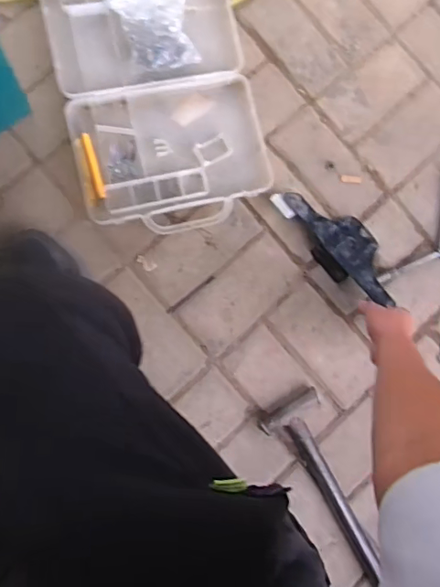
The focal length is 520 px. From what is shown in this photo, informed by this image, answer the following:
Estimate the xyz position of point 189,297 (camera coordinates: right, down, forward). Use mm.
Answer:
(-46, 6, 792)

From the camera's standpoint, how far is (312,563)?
0.494 meters

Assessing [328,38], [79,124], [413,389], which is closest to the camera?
[413,389]

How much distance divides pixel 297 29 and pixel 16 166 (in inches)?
19.69

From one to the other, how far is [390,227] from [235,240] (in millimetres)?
255

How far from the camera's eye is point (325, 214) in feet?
2.742

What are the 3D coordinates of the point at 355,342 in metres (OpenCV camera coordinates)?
(0.212, 0.076, 0.814)

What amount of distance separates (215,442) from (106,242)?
1.134 ft

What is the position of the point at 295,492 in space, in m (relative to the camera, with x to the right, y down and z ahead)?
(0.116, 0.302, 0.807)

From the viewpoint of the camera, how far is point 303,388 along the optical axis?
0.791 m

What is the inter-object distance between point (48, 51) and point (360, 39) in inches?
19.75

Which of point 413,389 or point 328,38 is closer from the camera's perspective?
point 413,389

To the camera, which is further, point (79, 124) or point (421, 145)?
point (421, 145)

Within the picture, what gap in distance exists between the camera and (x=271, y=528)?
0.397 meters

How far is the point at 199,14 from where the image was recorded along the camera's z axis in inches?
31.02

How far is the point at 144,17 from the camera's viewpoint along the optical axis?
2.457ft

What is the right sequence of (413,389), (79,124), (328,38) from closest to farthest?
1. (413,389)
2. (79,124)
3. (328,38)

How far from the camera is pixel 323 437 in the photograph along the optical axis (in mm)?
812

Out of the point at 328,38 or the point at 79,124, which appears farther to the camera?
the point at 328,38

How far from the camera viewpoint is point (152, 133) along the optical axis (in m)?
0.785

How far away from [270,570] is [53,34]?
2.450ft

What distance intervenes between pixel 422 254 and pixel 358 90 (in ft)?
0.954

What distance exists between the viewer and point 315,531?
794 millimetres
